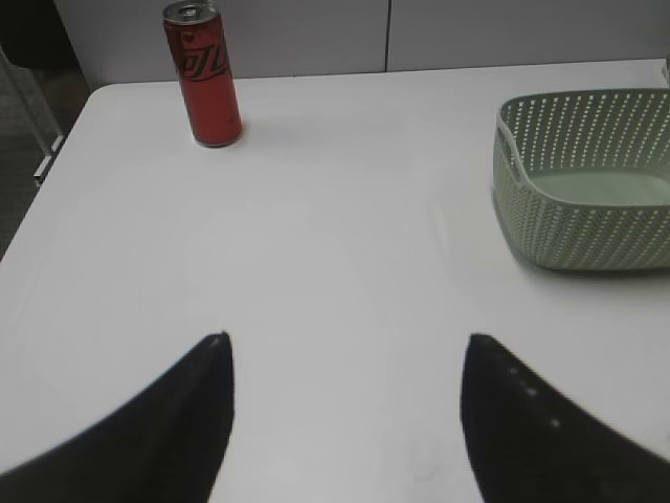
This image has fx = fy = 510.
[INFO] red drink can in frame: True.
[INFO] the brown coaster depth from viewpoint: No brown coaster visible.
